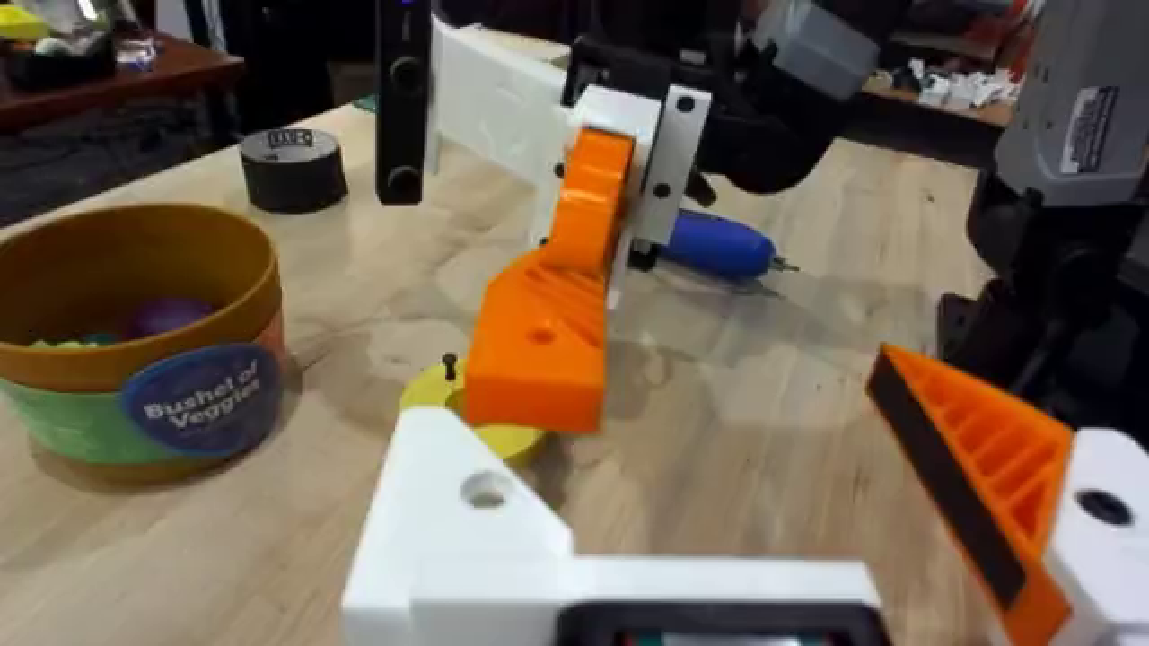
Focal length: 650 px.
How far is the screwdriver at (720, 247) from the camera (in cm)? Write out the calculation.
True span ≈ 4.8 cm
Edge pixels: (713, 275), (728, 220)
Span in pixels = √((728 - 713)² + (275 - 220)²) = 57 px
Distance = focal length × true span / span in pixels = 650 × 4.8 / 57 = 54.7 cm
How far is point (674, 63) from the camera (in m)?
0.29
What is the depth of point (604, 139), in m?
0.24
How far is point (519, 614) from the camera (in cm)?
10.4
